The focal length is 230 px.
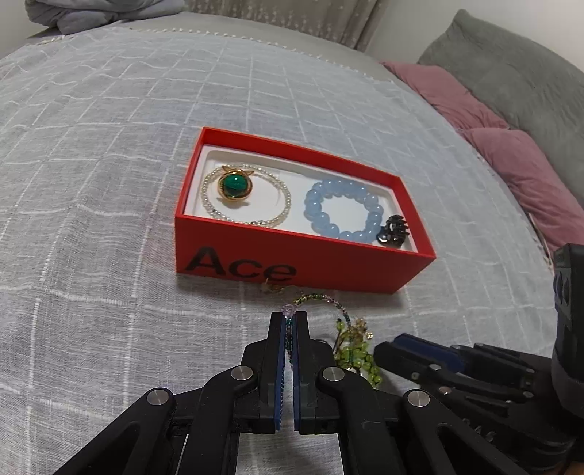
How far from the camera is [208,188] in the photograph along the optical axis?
15.5 centimetres

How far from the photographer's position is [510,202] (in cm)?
46.5

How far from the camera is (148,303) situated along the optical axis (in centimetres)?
13.5

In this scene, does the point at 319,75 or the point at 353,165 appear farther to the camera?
the point at 319,75

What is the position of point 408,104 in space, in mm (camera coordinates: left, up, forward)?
(-335, 398, 608)

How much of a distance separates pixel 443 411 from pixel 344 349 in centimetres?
10.2

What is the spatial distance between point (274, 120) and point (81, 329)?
12.23 inches

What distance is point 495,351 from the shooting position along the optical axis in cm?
12.3

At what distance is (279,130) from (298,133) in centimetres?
2.6

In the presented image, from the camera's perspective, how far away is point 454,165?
1.570 feet

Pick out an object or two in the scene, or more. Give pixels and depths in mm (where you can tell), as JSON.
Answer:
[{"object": "pearl bracelet", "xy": [282, 199]}, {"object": "blue bead bracelet", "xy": [343, 209]}, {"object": "green-stone gold ring", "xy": [234, 184]}, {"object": "red box", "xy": [302, 266], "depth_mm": 166}]

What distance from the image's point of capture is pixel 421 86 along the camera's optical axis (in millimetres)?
759

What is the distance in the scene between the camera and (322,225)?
0.170 m

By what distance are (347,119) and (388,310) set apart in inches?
13.64

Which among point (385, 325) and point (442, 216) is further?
point (442, 216)

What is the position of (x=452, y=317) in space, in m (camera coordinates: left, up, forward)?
(-0.162, -0.074, 0.215)

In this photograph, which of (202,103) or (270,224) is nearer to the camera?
(270,224)

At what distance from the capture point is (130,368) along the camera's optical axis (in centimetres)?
10.9
